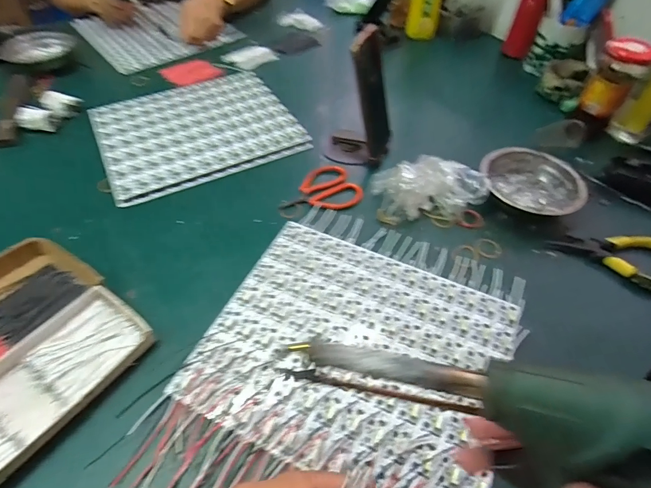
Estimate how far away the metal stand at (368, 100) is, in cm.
51.5
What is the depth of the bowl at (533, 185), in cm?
51.2
